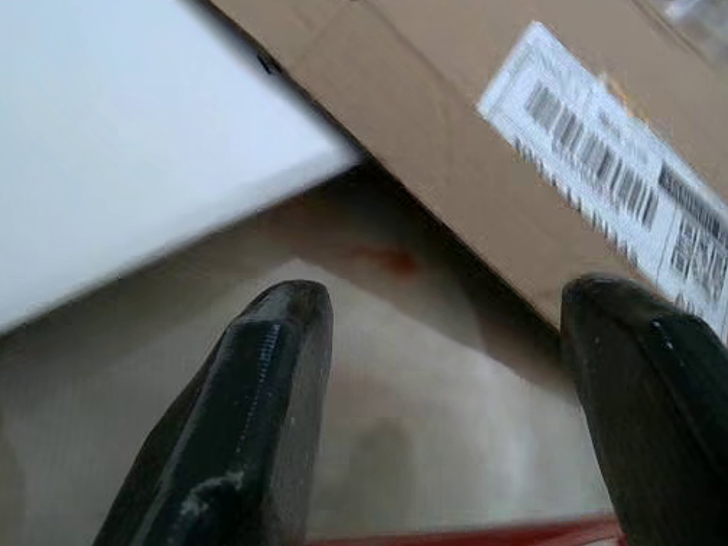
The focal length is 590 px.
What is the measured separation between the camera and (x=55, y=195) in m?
0.101

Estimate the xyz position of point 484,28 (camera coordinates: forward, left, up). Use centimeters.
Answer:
(16.3, -3.4, 7.0)

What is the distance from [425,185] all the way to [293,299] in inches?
2.22

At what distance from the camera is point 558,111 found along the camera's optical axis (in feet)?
0.538

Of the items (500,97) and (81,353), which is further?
(500,97)

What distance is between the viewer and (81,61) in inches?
4.57

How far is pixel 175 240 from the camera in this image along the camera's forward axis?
0.106 m

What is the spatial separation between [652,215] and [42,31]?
0.521ft

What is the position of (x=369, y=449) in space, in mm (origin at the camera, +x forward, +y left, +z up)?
(123, -1, -37)

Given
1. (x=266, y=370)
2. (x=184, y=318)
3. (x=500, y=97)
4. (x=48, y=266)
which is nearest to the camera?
(x=266, y=370)

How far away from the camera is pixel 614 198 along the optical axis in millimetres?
161

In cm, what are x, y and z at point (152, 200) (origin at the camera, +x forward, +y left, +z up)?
(10.7, 3.8, 1.3)

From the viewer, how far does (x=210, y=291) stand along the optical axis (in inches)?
4.91

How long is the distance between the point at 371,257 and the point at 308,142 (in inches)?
1.33

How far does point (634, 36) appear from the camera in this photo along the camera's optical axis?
19.9cm

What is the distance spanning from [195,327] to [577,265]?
0.092 meters

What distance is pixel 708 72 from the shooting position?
21.0 cm

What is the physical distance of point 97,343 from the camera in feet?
0.364

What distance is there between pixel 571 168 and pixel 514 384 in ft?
0.201

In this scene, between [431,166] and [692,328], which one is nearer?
[692,328]

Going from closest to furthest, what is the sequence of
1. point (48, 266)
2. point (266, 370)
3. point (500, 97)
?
point (266, 370) → point (48, 266) → point (500, 97)

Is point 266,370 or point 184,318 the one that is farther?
point 184,318

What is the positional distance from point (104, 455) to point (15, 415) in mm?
16
